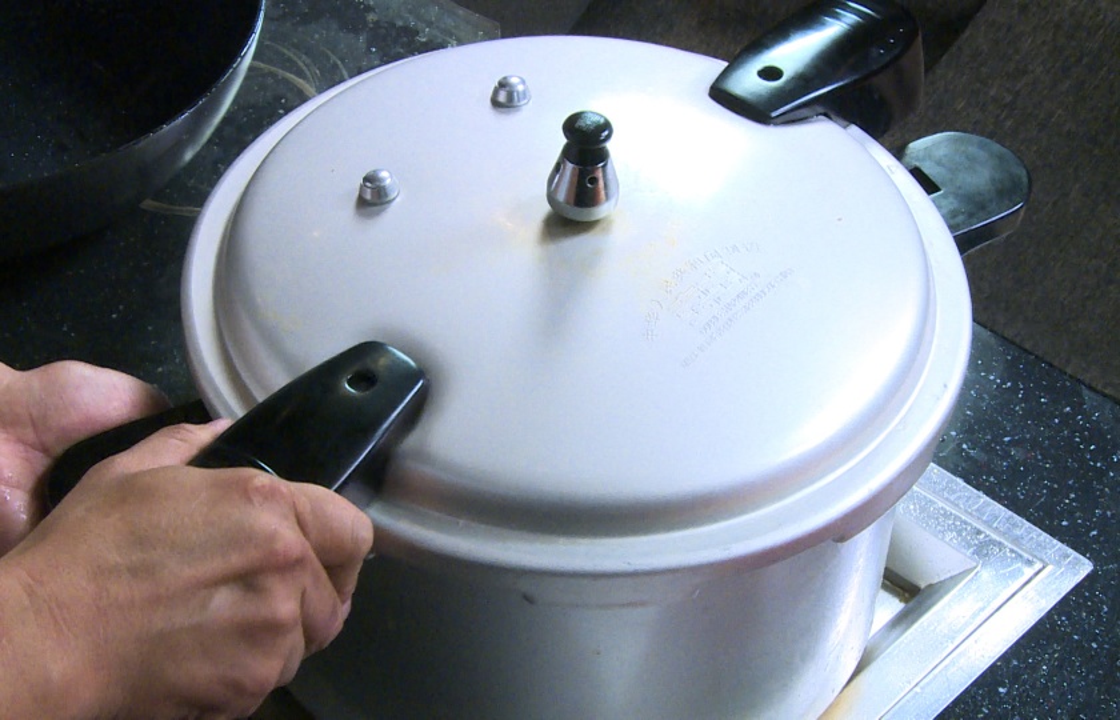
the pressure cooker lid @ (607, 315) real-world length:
29 centimeters
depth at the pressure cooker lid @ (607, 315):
58 centimeters
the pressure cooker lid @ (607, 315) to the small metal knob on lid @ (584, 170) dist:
6 centimeters
